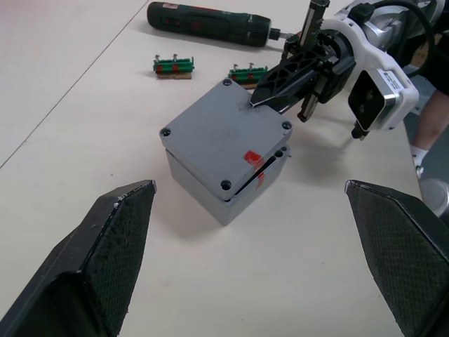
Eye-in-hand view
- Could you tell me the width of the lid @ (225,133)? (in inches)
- 2.7 in or so.
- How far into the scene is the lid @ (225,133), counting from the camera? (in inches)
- 8.0 in or so.
